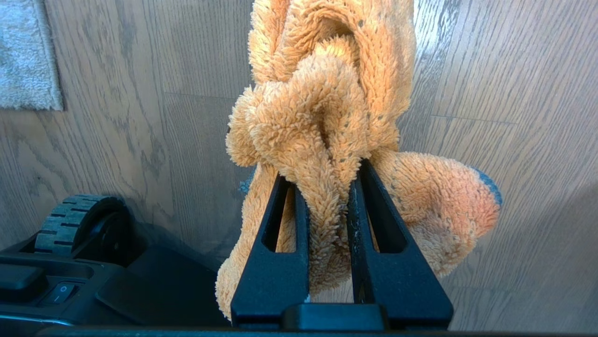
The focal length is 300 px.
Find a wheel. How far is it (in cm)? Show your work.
Pixel: (73, 223)
Edges: (62, 202), (87, 238)
Span in the image = sqrt((87 - 62)^2 + (238 - 202)^2) = 44 px
Real span: about 6.2 cm
Distance from the camera = focal length * real span / span in the image = 300 * 6.2 / 44 = 42.3 cm
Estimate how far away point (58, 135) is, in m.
0.468
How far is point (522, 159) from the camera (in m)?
0.451
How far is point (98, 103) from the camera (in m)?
0.444
